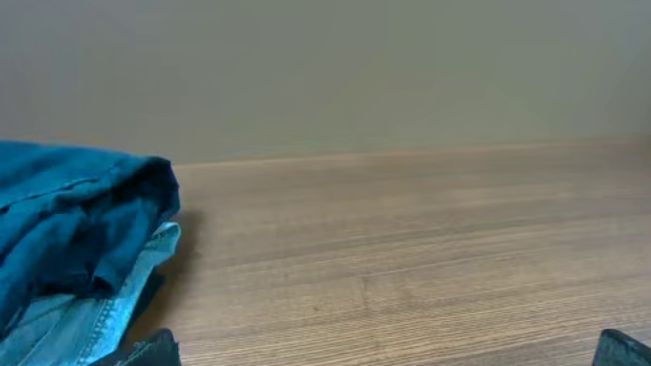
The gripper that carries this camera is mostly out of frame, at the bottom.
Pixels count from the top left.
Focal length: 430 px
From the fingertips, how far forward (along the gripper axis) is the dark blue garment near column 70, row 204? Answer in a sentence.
The forward offset of the dark blue garment near column 70, row 204 from the gripper's fingertips along the gripper's pointing direction is 19.8 cm.
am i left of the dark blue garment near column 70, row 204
no
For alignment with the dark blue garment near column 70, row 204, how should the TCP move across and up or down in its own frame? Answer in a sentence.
To center the dark blue garment near column 70, row 204 on the tool axis, the gripper moves 22.7 cm left and 6.4 cm down.
